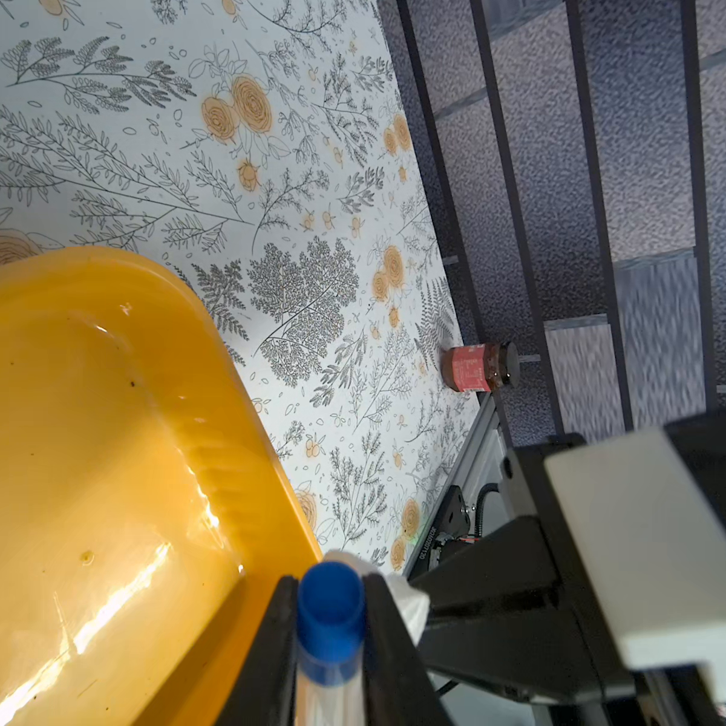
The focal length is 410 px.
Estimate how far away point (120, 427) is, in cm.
21.9
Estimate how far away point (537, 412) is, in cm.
66.6
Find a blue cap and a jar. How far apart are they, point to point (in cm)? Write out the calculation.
Blue cap: pixel (333, 621), depth ≈ 8.1 cm
Jar: pixel (474, 366), depth ≈ 50.7 cm
Gap across the image ≈ 18.8 cm
Depth gap = 50.7 − 8.1 = 42.6 cm
Distance = √(gap across the image² + depth gap²) = √(18.8² + 42.6²) = 46.6 cm
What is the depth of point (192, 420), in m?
0.23
